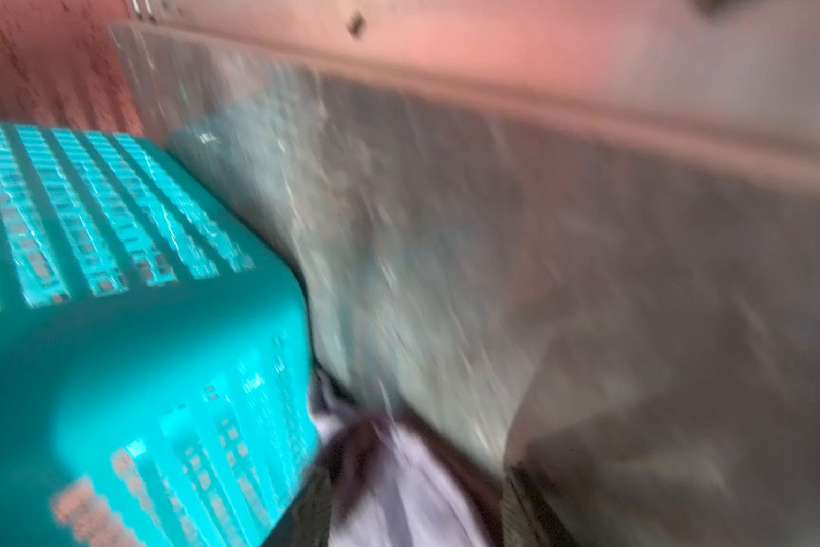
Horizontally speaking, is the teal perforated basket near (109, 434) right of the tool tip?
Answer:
no
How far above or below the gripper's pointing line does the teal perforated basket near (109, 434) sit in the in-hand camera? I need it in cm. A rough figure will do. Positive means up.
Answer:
+1
